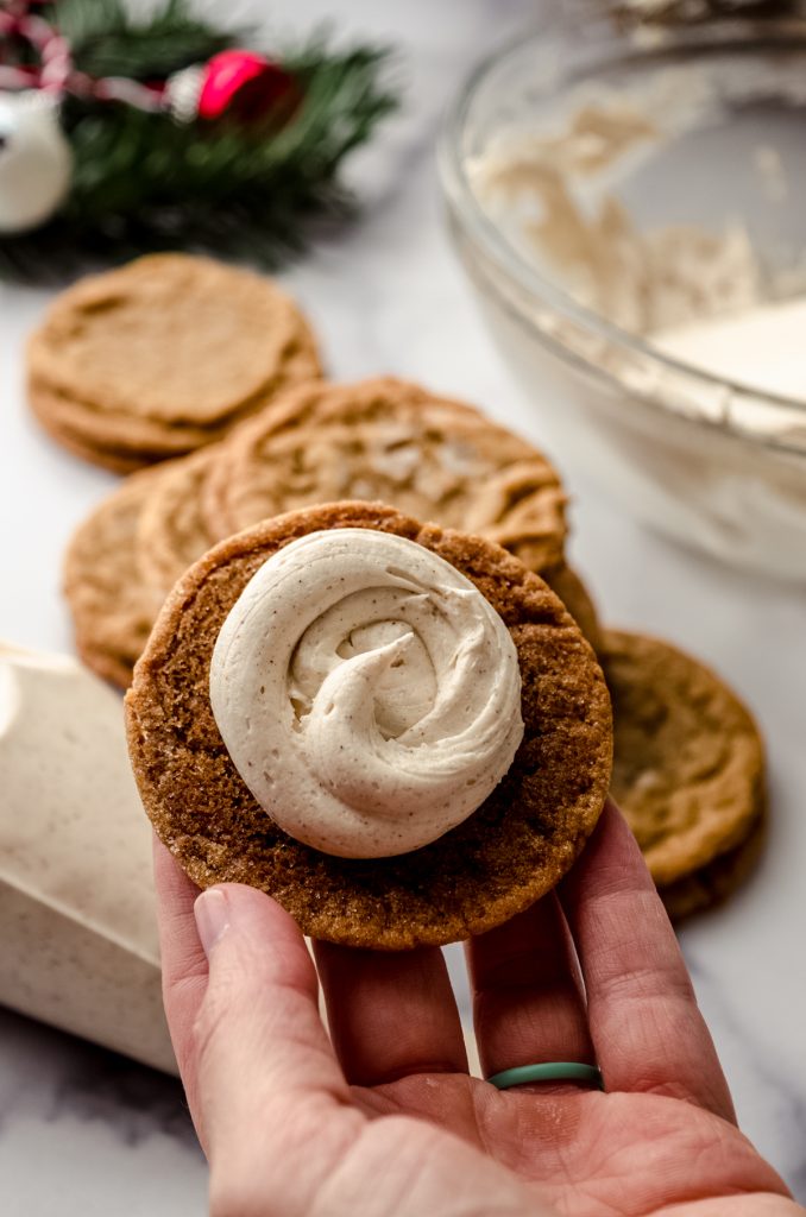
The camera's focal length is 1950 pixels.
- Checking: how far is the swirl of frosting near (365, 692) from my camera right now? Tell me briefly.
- That's 32.5 cm.
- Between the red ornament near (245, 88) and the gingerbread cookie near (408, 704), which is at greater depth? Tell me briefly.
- The red ornament lies farther out.
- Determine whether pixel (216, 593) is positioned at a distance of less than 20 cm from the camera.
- No
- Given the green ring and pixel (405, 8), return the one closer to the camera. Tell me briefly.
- The green ring is closer to the camera.
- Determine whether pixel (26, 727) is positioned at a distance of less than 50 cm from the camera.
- Yes
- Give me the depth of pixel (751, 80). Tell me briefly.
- Looks like 53.5 cm.
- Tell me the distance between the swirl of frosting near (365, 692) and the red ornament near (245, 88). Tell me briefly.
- They're about 25.0 cm apart.
